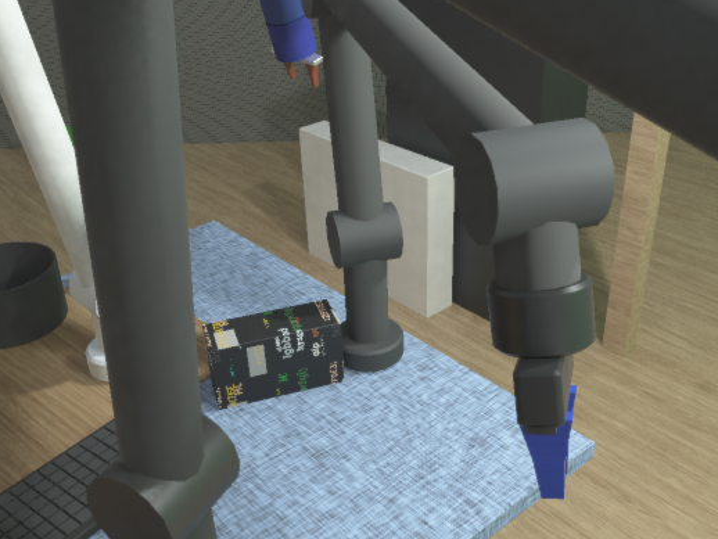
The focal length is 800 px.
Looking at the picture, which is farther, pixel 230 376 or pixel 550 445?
pixel 230 376

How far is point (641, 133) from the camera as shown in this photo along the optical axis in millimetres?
1992

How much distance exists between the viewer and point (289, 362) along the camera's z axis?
1037mm

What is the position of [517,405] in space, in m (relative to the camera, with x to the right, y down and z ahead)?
(0.106, 0.091, 0.532)

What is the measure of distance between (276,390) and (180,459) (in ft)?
1.476

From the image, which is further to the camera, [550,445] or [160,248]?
[550,445]

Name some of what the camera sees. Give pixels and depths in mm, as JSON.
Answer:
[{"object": "box", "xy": [273, 354], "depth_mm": 1024}, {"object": "pot", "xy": [4, 309], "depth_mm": 1149}]

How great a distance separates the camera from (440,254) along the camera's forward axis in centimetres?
242.9

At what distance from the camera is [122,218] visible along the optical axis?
1.592ft

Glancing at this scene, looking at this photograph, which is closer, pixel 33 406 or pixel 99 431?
pixel 99 431

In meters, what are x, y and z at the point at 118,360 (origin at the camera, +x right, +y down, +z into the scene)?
(-0.166, 0.063, 0.549)

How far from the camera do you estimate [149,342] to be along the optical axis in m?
0.536

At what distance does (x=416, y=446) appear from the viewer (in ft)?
3.159

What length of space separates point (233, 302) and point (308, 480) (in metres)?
0.425

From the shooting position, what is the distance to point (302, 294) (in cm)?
128.7

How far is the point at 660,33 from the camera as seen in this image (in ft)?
0.958

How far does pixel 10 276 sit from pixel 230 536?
0.680 m

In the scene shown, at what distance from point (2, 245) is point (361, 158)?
0.648 m
